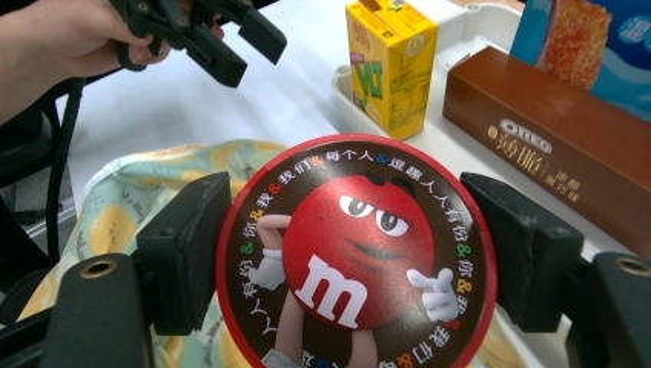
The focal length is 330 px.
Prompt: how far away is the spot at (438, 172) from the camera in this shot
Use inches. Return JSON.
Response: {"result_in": 3.2}

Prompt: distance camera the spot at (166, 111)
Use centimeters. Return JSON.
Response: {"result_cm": 39.4}

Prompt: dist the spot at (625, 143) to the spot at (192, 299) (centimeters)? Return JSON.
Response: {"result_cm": 25.9}

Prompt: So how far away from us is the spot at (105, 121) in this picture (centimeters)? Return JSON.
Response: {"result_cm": 40.2}

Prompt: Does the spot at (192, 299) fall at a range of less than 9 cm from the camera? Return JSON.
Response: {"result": true}

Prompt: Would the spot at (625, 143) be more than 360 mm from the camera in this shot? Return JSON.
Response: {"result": false}

